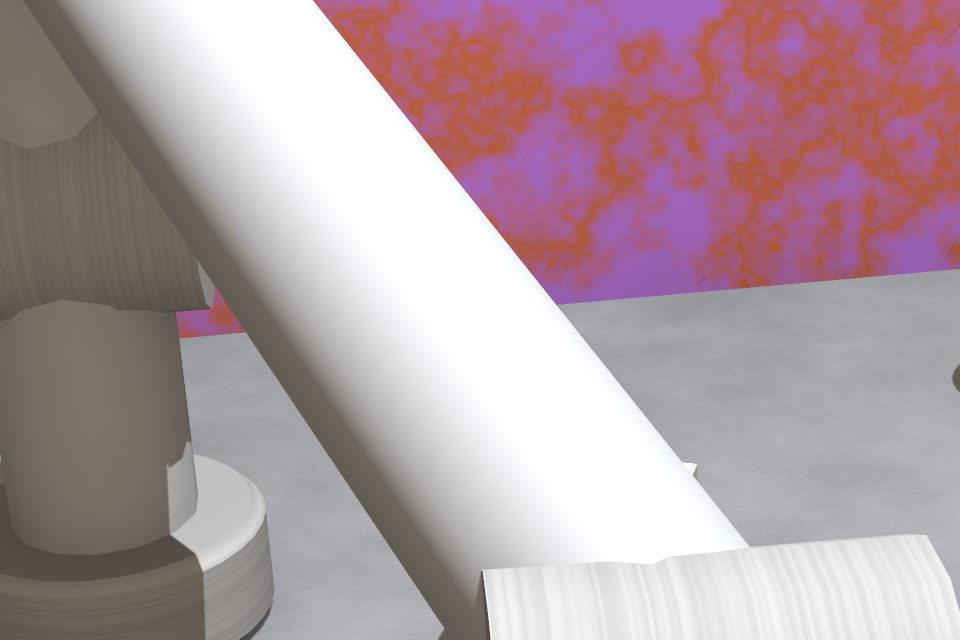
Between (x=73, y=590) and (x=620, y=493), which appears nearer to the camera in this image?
(x=620, y=493)

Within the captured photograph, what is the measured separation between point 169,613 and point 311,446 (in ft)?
0.52

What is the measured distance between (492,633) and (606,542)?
0.03 m

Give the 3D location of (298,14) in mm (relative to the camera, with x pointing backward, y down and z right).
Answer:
(-474, -67, -40)

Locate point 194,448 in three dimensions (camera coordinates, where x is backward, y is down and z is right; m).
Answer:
(-0.770, 0.045, -0.101)

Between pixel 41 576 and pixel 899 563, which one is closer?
pixel 899 563

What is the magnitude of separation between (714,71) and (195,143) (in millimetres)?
424

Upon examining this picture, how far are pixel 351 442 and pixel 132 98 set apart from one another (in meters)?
0.10

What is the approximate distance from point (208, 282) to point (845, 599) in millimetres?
291

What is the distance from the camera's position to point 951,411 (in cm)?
76.0

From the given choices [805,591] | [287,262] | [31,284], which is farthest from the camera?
[31,284]

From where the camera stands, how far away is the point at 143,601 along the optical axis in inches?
23.97

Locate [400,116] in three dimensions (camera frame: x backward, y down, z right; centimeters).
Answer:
(-46.0, -4.3, -1.7)

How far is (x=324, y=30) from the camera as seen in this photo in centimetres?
47.5

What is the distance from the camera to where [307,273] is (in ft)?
1.41

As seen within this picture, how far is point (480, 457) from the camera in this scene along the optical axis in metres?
0.40

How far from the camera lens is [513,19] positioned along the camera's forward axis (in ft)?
2.73

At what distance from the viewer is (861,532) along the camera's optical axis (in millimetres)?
680

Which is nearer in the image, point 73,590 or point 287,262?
point 287,262

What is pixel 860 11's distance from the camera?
2.769 feet

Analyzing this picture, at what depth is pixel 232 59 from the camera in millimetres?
460

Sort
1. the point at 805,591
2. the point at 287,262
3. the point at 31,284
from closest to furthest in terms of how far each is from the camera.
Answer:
1. the point at 805,591
2. the point at 287,262
3. the point at 31,284

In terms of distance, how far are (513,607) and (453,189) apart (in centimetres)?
11.0
